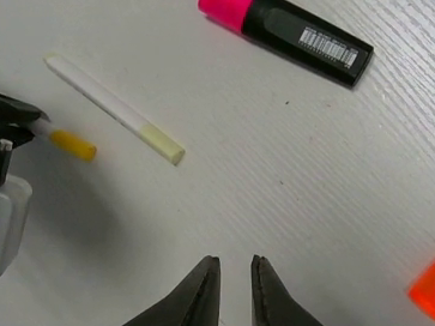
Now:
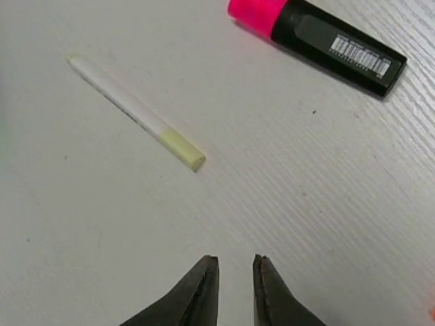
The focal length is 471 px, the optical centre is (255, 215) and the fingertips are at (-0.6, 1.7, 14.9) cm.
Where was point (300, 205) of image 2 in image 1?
[277, 194]
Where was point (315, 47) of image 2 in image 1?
[285, 40]
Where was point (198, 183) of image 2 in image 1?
[179, 177]
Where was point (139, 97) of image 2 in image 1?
[117, 94]
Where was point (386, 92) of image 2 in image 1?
[355, 81]
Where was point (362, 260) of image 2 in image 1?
[339, 244]
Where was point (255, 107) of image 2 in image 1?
[230, 100]
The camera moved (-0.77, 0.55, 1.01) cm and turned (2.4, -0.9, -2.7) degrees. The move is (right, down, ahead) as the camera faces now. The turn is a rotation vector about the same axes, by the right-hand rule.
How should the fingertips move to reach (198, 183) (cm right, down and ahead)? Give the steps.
In image 1: (179, 177)
Lens distortion: small, but the shift is too small to rely on once the turn is undone
Depth ≈ 29.6 cm
Right of the camera = (x − centre x) × depth ÷ focal length = (198 − 255) × 29.6 ÷ 471 = -3.6 cm
Down from the camera = (y − centre y) × depth ÷ focal length = (183 − 215) × 29.6 ÷ 471 = -2.0 cm
From the fingertips = (right, down, depth) − fingertips = (-3.6, -2.0, 29.6) − (-0.6, 1.7, 14.9) = (-3.0, -3.7, 14.7) cm
Between the fingers? no
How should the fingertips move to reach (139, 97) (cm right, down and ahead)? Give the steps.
In image 1: (117, 94)
Lens distortion: small
With the camera's turn undone = (117, 94) rotated by (-2.4, 0.9, 2.7) degrees = (132, 109)
Disparity in y = 109 − 97 = 12 px
Pixels from centre = 109 − 215 = -106 px
Depth = (focal length × move down − pixels from centre × move ahead) ÷ disparity = (471 × 0.55 − (-106) × 1.01) ÷ 12 = (259.05 − (-107.06)) ÷ 12 = 366.11 ÷ 12 = 30.5 cm
Right of the camera = (x − centre x) × depth ÷ focal length = (139 − 255) × 30.5 ÷ 471 = -7.5 cm
Down from the camera = (y − centre y) × depth ÷ focal length = (97 − 215) × 30.5 ÷ 471 = -7.6 cm
From the fingertips = (right, down, depth) − fingertips = (-7.5, -7.6, 30.5) − (-0.6, 1.7, 14.9) = (-6.9, -9.3, 15.6) cm
Between the fingers? no
